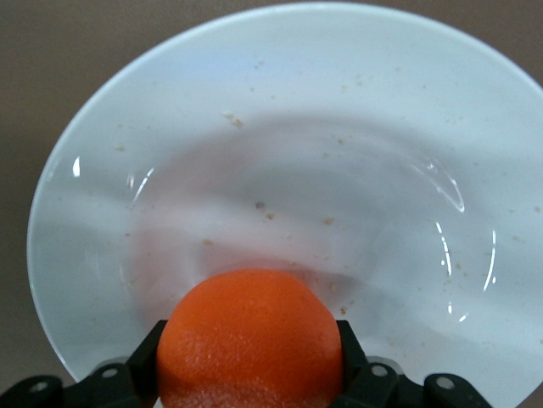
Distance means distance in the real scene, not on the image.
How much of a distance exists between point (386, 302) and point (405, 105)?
0.094 metres

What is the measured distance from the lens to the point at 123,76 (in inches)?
4.61

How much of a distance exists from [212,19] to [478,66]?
0.099m

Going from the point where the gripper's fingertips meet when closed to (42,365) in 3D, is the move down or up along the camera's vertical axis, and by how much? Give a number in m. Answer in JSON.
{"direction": "down", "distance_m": 0.033}

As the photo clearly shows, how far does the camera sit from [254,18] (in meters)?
0.111

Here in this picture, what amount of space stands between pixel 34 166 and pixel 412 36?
0.166 meters

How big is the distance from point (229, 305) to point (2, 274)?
0.443ft

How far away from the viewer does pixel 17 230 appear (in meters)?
0.161

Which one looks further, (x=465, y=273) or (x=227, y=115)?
(x=465, y=273)

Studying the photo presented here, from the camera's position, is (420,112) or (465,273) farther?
(465,273)

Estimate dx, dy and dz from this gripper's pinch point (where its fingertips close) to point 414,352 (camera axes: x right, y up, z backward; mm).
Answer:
(82, -11, -2)

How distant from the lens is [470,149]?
131 mm

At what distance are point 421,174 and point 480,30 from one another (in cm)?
5.9

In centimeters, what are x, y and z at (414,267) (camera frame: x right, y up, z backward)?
(6.8, -2.9, -15.8)

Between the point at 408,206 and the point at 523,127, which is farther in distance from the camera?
the point at 408,206

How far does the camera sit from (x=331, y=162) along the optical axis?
0.462 ft

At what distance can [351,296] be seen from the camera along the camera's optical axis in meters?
0.164

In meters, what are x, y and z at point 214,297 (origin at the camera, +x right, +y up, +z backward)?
(-0.023, -0.034, -0.127)

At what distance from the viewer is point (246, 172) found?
0.472ft

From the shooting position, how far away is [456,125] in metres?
0.127

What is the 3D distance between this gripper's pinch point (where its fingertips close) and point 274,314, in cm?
5.1

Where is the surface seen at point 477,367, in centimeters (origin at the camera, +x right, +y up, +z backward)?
(10.0, -7.8, -16.0)

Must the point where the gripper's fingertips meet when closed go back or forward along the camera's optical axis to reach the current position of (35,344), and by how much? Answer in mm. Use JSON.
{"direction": "forward", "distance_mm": 26}

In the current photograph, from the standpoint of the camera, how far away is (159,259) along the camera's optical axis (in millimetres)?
157

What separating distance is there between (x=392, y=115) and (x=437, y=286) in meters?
0.087
